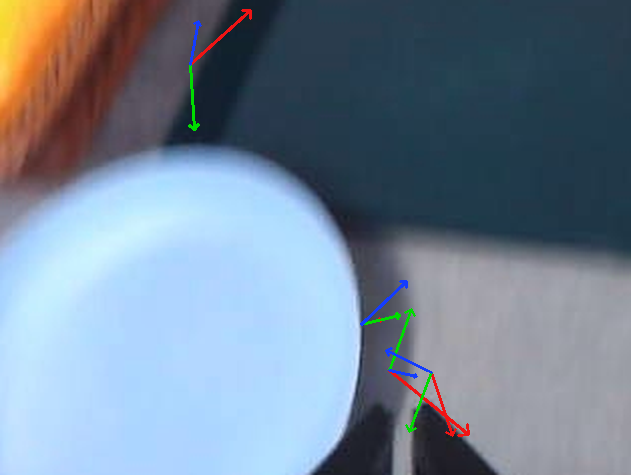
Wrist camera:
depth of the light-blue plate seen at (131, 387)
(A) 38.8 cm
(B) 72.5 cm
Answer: (A)
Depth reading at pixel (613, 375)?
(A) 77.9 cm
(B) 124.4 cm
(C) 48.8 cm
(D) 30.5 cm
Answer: (D)
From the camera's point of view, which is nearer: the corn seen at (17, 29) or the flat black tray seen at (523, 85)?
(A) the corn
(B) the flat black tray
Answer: (B)
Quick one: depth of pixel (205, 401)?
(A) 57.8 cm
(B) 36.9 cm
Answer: (B)
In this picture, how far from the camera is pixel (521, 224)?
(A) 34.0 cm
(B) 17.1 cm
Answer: (A)
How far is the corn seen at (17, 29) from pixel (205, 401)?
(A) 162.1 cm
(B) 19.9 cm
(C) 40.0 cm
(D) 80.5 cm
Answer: (B)
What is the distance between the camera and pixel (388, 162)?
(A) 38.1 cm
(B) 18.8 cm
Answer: (A)
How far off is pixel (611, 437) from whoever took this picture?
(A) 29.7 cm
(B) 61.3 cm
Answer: (A)
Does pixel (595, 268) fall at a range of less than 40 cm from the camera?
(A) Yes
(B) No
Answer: (A)
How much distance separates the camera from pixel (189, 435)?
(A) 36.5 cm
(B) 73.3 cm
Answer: (A)
